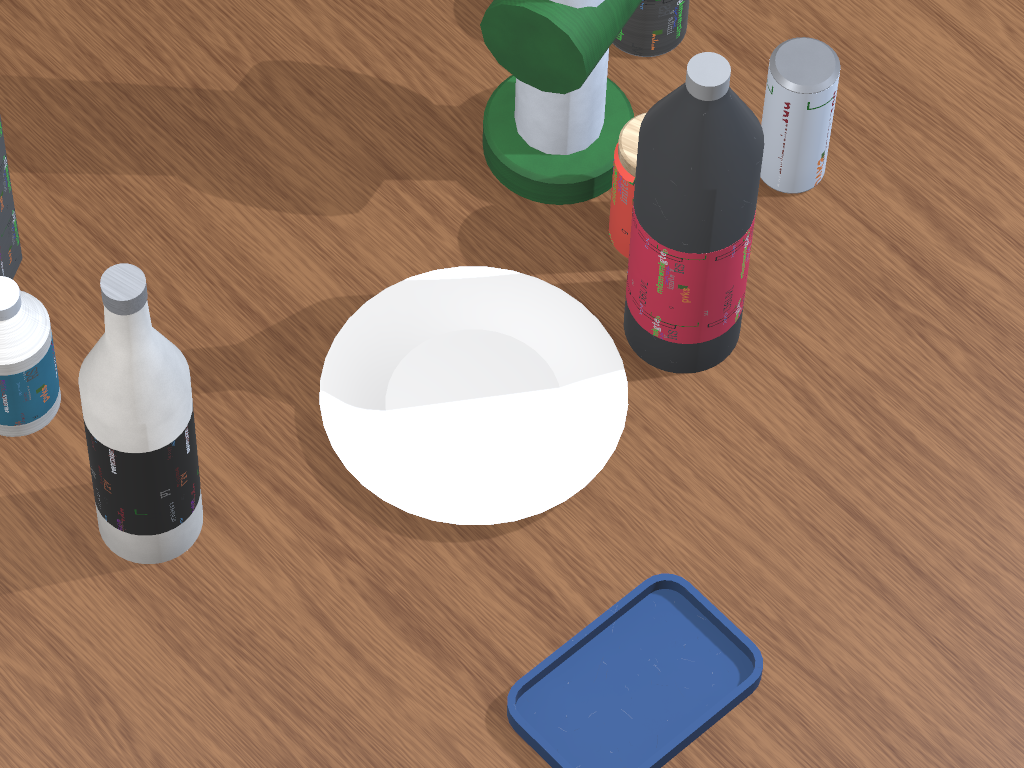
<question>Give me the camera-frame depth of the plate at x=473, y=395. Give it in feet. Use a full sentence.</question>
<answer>Relative to the camera, the plate at x=473, y=395 sits at a depth of 9.1 feet.</answer>
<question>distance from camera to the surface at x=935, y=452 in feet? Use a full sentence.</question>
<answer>Relative to the camera, the surface at x=935, y=452 sits at a depth of 9.0 feet.</answer>
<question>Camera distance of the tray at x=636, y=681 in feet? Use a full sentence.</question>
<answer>The range from the camera to the tray at x=636, y=681 is 8.6 feet.</answer>
